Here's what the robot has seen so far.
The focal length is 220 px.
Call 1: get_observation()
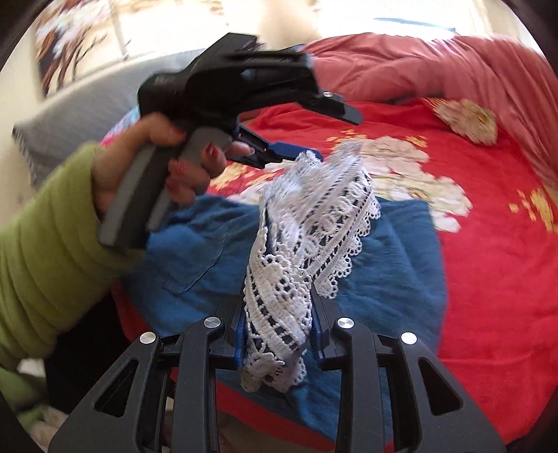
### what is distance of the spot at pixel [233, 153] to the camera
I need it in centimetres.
That's 18cm.

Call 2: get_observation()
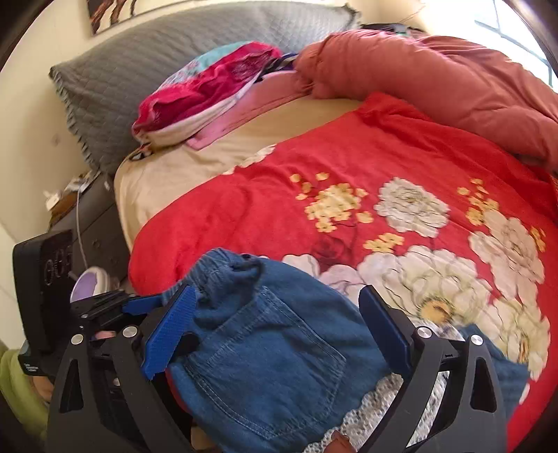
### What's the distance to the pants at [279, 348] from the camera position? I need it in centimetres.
It's about 15cm away.

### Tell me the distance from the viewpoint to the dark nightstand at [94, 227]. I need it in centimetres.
The camera is 65cm from the dark nightstand at [94, 227].

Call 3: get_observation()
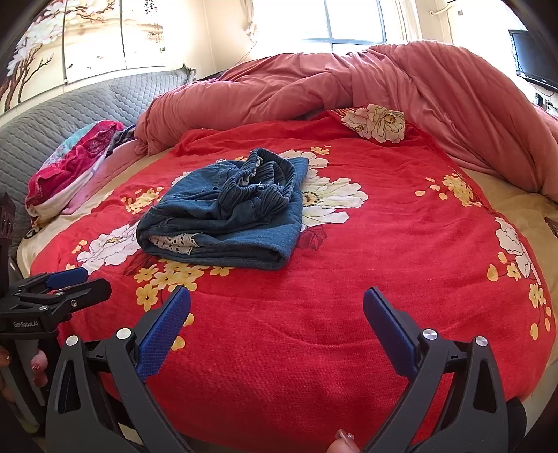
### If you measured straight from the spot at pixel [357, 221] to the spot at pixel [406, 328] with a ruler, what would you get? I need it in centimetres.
It's about 17cm.

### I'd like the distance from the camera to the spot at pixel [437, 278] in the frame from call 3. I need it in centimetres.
Somewhere near 14cm.

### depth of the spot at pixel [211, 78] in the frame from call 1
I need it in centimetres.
Approximately 11cm.

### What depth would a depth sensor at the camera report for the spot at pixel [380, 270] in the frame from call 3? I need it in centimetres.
The camera is 16cm from the spot at pixel [380, 270] in the frame from call 3.

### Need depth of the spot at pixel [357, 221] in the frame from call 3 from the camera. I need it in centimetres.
23cm from the camera.

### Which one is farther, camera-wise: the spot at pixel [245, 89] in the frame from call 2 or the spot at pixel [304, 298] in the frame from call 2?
I think the spot at pixel [245, 89] in the frame from call 2.

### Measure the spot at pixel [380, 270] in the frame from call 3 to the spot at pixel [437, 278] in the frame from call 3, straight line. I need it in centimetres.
Around 5cm.

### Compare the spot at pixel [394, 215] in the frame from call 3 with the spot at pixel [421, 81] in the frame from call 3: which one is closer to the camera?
It's the spot at pixel [394, 215] in the frame from call 3.

